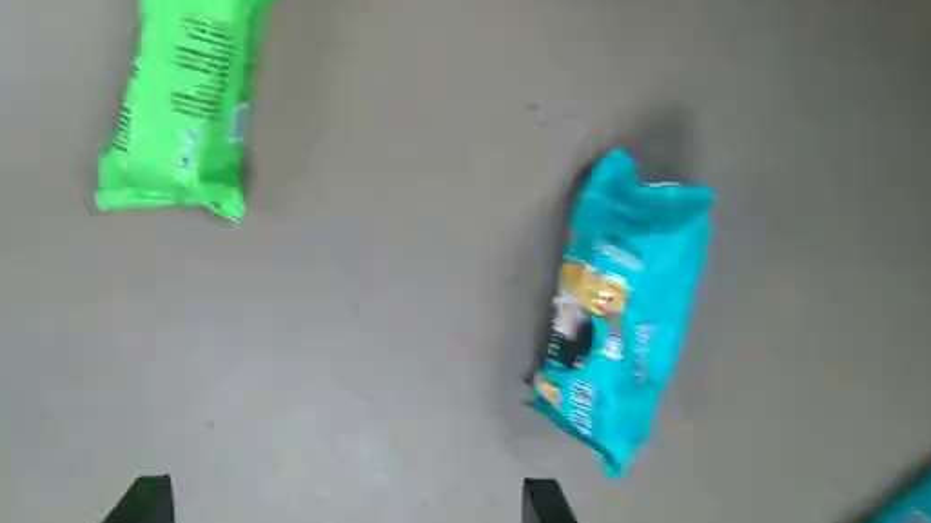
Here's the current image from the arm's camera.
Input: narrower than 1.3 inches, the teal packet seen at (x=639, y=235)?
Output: No
